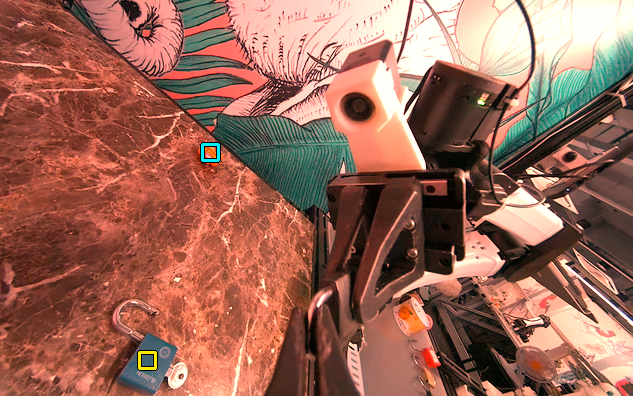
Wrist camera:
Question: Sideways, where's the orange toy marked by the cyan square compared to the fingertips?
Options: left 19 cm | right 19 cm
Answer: left 19 cm

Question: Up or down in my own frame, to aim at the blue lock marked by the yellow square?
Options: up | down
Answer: down

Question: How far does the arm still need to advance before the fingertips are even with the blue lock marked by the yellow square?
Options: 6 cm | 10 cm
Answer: 6 cm

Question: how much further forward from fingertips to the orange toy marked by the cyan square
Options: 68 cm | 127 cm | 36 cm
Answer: 36 cm

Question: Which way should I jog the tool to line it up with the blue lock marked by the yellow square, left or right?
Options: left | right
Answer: left

